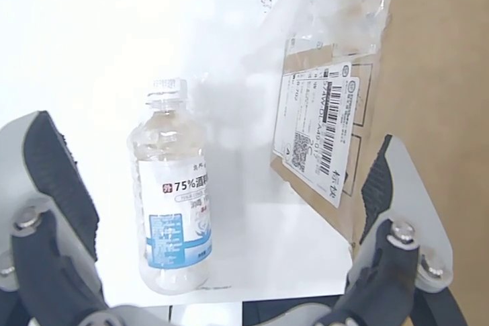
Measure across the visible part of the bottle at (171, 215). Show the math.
Actual size ≈ 18.1 cm
Edge pixels: (163, 79), (176, 293)
Size in the image = √((176 − 163)² + (293 − 79)²) = 214 px
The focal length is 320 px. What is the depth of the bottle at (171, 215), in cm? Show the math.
Depth = focal length × actual size / size in the image = 320 × 18.1 / 214 = 27.1 cm
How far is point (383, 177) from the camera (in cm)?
10.4
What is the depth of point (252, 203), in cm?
32.9
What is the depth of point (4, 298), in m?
0.076
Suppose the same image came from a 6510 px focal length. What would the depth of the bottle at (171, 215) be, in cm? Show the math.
Depth = focal length × actual size / size in the image = 6510 × 18.1 / 214 = 550.6 cm
